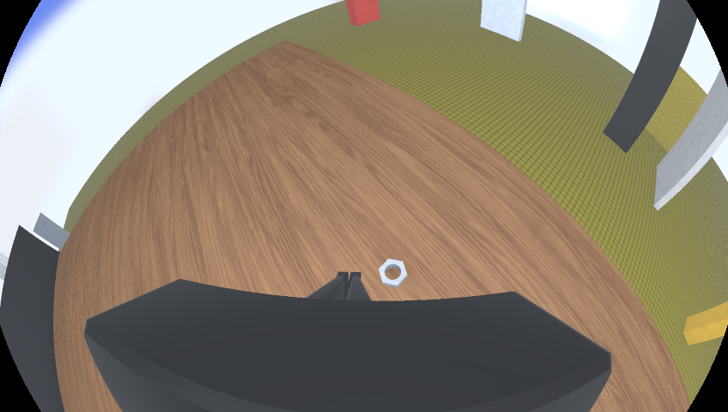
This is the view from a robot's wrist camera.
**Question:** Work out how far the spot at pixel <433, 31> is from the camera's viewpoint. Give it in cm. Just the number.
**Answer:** 193.7

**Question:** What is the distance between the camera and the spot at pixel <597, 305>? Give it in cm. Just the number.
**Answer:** 12.6

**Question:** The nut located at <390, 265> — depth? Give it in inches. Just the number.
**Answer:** 7.0

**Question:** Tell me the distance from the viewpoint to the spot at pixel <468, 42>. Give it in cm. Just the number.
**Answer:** 173.1

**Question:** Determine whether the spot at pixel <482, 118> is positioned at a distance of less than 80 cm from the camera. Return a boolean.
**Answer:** False

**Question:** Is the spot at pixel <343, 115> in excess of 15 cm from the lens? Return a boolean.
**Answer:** True

